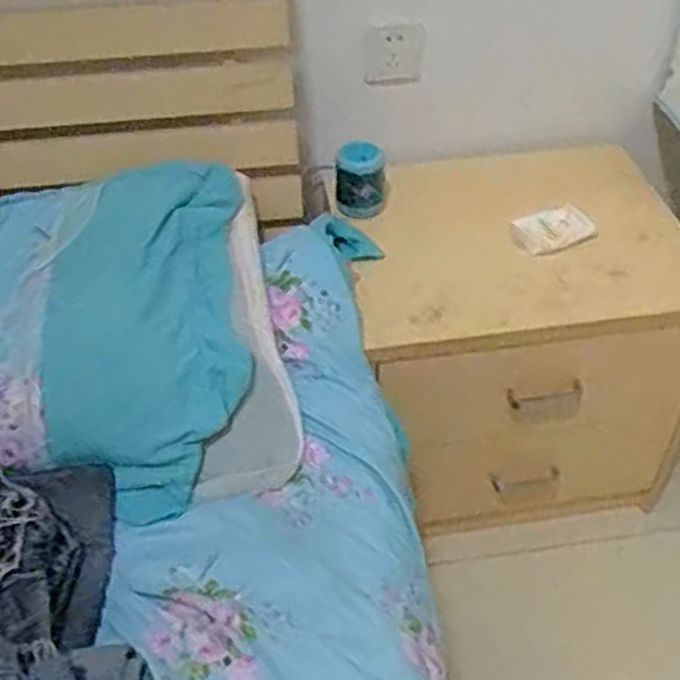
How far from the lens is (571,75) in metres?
1.232

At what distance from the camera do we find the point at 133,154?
1101 mm

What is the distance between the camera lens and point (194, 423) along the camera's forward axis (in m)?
0.867

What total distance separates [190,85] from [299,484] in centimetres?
52.2

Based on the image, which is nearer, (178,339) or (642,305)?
(178,339)

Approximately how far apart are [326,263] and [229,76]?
0.273m

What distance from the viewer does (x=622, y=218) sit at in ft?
3.672

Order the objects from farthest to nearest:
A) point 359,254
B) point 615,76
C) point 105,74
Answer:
point 615,76 → point 359,254 → point 105,74

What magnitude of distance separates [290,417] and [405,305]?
246 mm

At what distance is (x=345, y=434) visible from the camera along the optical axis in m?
0.921

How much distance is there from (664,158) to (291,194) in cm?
60.3

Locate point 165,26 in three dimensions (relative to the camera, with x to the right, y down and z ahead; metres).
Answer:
(-0.219, -0.392, 1.022)

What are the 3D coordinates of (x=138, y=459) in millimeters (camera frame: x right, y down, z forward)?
(-205, 121, 854)

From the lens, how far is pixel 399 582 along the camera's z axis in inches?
31.81

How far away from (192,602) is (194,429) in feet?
0.566

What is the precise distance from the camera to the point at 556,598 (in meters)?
1.502

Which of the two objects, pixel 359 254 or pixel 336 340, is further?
pixel 359 254

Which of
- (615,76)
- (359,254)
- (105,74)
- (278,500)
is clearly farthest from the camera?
(615,76)

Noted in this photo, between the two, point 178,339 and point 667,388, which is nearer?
point 178,339

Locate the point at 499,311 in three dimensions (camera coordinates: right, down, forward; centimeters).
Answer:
(20.2, -3.7, 103.8)

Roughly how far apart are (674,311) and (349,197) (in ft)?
1.478

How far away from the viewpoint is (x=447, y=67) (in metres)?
1.206

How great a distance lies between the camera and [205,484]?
2.808 feet
